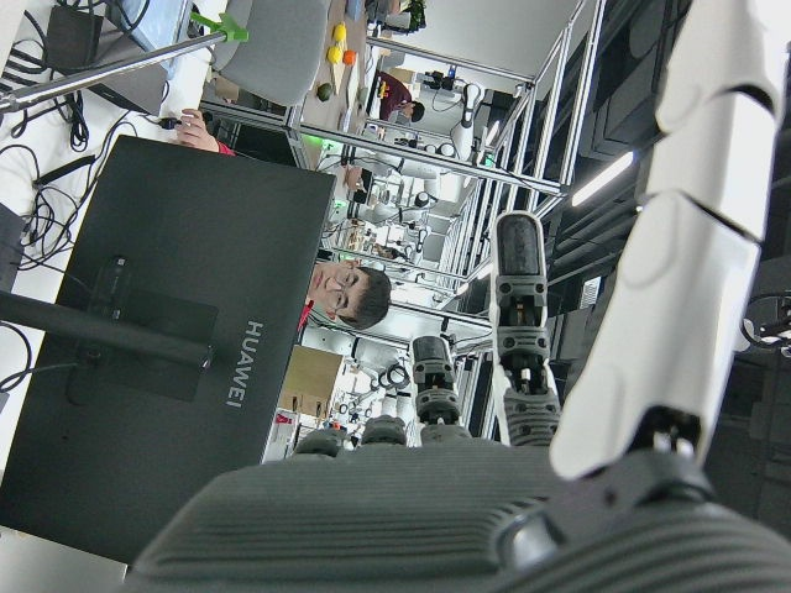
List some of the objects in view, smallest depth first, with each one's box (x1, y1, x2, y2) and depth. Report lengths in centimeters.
black Huawei monitor: [0, 137, 334, 563]; 74.6 cm
black power adapter: [47, 5, 103, 70]; 74.7 cm
green plastic clamp: [190, 12, 250, 42]; 109.7 cm
gray chair: [214, 0, 330, 106]; 177.1 cm
yellow fruit: [326, 46, 342, 64]; 269.8 cm

